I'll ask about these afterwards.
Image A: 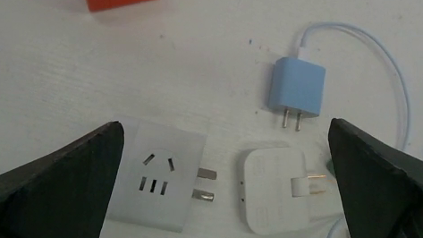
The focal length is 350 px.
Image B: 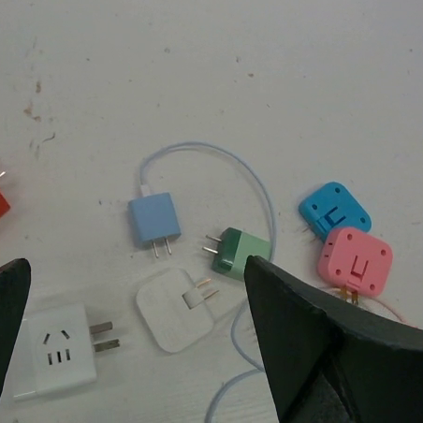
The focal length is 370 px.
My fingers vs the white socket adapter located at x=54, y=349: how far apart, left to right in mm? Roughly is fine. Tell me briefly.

Approximately 66 mm to the left.

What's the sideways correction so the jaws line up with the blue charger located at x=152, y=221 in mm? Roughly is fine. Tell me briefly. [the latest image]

Just about 4 mm to the right.

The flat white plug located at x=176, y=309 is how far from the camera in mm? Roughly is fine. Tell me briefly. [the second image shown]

Maybe 324 mm.

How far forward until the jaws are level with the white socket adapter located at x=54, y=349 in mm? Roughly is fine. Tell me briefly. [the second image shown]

14 mm in the pointing direction.

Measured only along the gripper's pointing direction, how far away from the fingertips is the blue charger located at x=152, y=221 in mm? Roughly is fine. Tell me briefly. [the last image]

Roughly 132 mm.

